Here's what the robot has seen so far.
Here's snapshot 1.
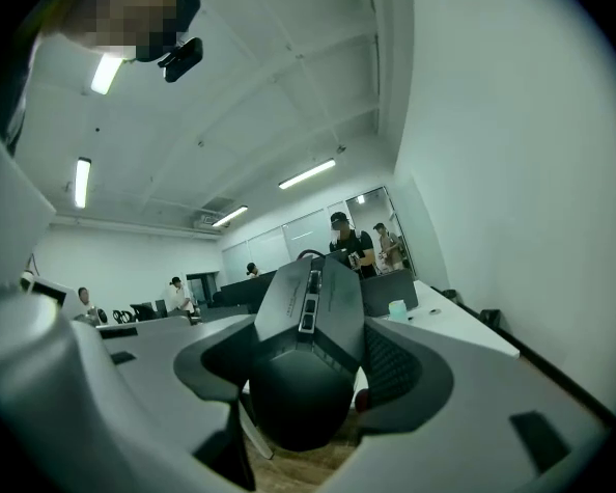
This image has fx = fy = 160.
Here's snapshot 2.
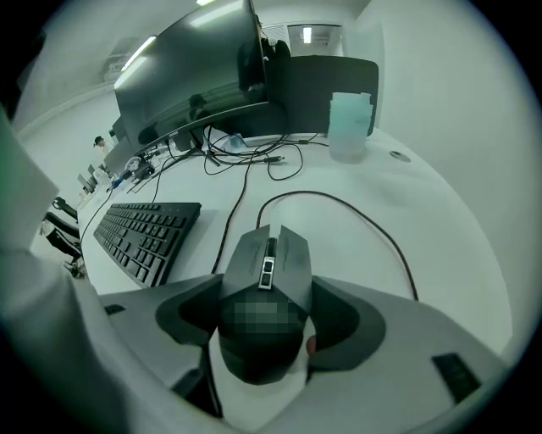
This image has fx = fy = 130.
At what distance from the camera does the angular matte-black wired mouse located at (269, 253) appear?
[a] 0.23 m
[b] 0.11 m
b

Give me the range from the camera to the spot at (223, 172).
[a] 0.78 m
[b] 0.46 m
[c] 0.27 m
c

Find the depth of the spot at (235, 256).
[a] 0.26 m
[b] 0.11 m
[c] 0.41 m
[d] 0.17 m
b

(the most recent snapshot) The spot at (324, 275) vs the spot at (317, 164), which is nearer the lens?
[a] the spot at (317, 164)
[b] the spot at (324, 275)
b

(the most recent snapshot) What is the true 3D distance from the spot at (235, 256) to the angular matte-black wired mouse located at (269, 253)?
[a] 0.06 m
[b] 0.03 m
b

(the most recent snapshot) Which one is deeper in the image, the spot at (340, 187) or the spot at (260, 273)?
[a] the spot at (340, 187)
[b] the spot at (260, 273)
a

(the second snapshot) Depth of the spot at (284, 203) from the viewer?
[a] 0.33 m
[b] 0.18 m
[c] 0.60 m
b

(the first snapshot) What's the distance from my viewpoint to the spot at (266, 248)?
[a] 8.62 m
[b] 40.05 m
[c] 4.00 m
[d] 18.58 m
c

